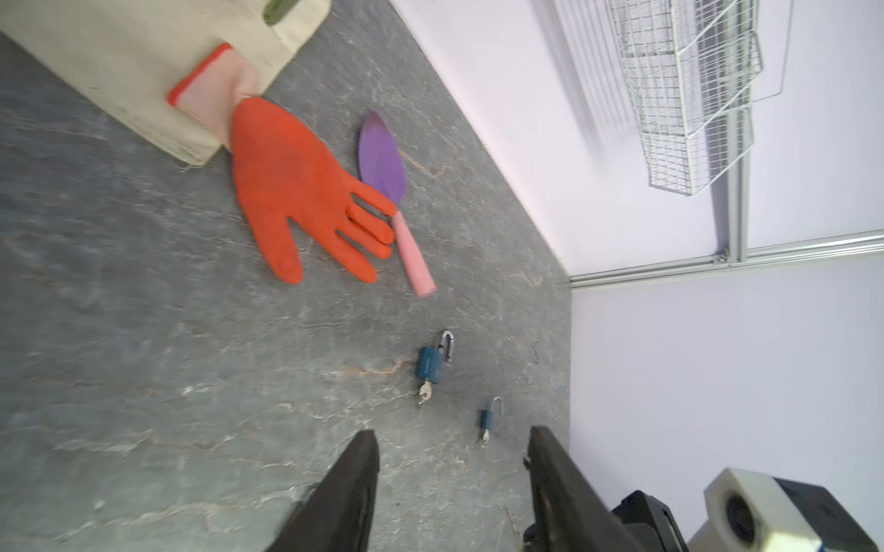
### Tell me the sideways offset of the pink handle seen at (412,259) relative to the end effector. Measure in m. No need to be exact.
0.04 left

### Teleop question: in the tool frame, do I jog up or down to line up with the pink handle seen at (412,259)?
down

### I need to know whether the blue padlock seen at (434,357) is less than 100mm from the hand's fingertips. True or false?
false

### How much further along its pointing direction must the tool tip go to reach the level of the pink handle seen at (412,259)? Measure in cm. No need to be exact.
28

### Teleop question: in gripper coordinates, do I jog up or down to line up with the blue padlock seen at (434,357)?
down

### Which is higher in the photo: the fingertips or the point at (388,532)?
the fingertips

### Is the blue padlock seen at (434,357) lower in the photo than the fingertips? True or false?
false

